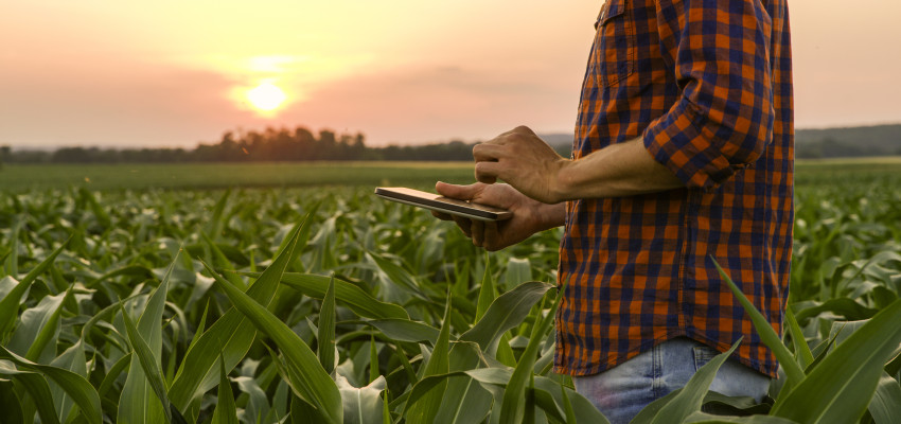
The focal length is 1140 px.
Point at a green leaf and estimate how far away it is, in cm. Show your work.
Pixel: (228, 334)
Opposite edges: (175, 406), (308, 215)
Apparent span = sqrt((308 - 175)**2 + (406 - 215)**2) = 233 px
True span ~ 34.6 cm
Distance from the camera = focal length * true span / apparent span = 1140 * 34.6 / 233 = 169.3 cm
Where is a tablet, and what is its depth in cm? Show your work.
Pixel: (442, 204)
Opposite edges: (375, 190), (512, 215)
Apparent span = sqrt((512 - 375)**2 + (215 - 190)**2) = 139 px
True span ~ 22.1 cm
Distance from the camera = focal length * true span / apparent span = 1140 * 22.1 / 139 = 181.3 cm
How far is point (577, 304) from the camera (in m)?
1.777
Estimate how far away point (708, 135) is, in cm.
153.8
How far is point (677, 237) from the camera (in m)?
1.696
